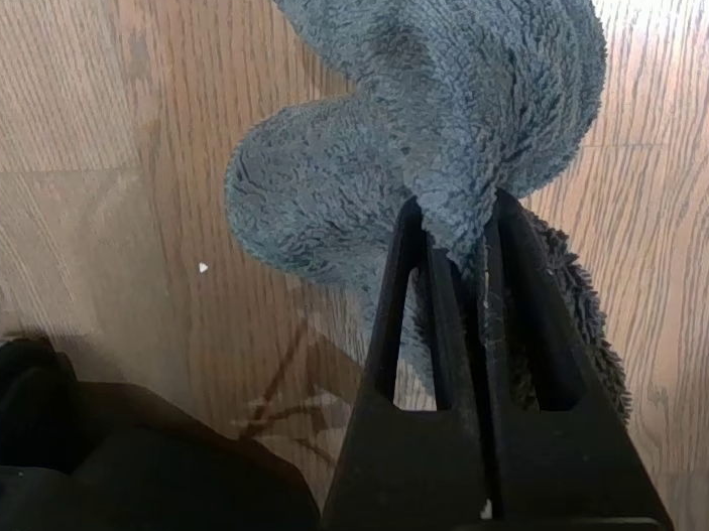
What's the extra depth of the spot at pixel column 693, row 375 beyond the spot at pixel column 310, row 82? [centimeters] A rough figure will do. 9 centimeters
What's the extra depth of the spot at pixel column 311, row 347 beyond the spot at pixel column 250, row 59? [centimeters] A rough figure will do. 11 centimeters
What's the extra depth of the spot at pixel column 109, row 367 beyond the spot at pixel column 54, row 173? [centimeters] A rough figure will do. 8 centimeters
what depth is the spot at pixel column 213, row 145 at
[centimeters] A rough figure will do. 48 centimeters
